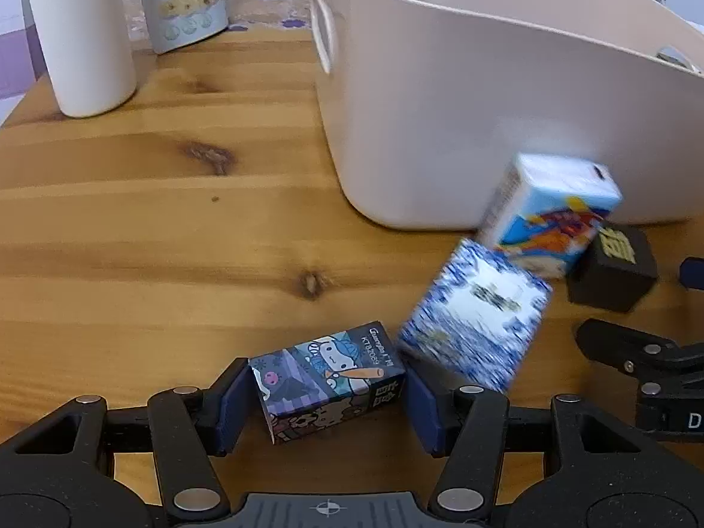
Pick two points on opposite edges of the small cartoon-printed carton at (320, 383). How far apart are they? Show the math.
True size: about 4.7 cm
Opposite edges: (260, 402), (400, 360)
Size in pixels = sqrt((400 - 260)^2 + (402 - 360)^2) = 146 px
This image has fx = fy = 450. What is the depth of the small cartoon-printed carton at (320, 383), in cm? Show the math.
Depth = focal length * true size / size in pixels = 450 * 4.7 / 146 = 14.5 cm
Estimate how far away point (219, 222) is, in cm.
22.0
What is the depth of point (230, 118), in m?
0.280
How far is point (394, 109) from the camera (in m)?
0.158
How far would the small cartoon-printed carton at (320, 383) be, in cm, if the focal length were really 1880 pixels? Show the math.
Depth = focal length * true size / size in pixels = 1880 * 4.7 / 146 = 60.5 cm
